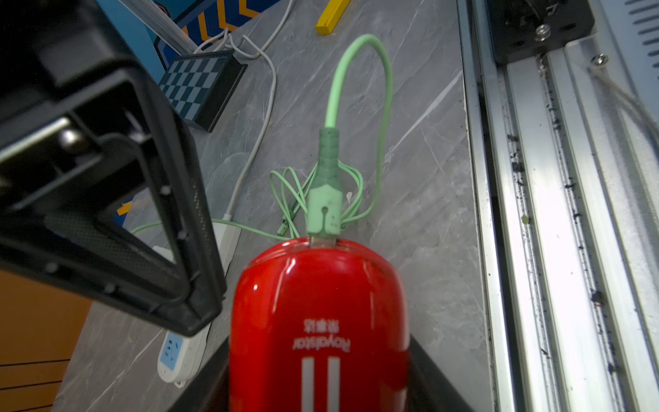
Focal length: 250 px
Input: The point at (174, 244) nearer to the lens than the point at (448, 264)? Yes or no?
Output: yes
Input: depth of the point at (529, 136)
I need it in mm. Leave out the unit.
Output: 219
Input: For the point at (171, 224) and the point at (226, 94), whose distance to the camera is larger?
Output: point at (226, 94)
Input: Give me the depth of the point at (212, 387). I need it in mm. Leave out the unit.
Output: 65
